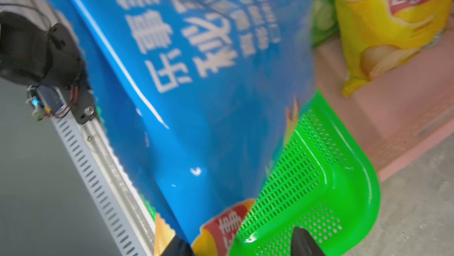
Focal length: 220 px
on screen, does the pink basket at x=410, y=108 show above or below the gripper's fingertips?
above

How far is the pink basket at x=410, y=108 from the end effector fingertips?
37.6 cm

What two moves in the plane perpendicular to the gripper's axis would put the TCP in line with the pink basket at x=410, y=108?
right: 26.9 cm, then down: 6.3 cm

